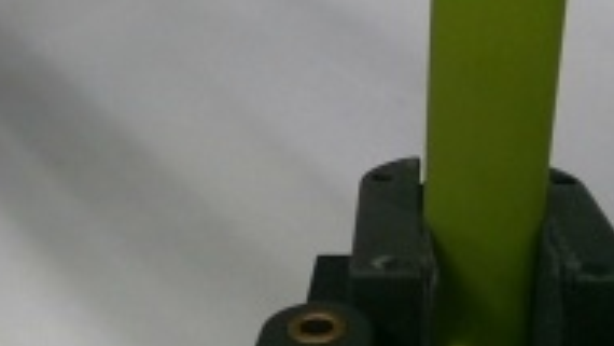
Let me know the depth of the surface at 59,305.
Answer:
18.9 cm
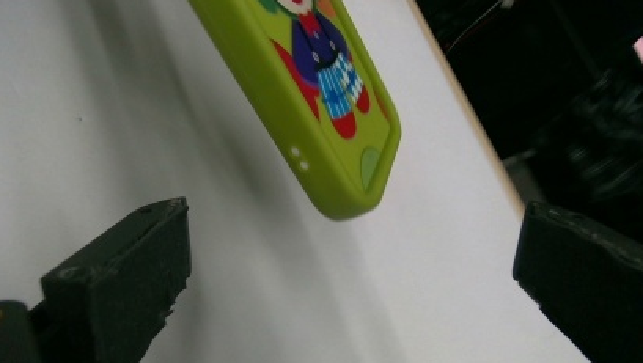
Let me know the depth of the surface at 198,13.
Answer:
8.3 cm
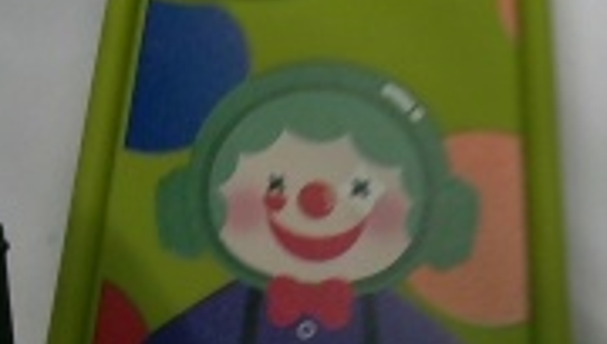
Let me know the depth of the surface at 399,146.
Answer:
11.5 cm
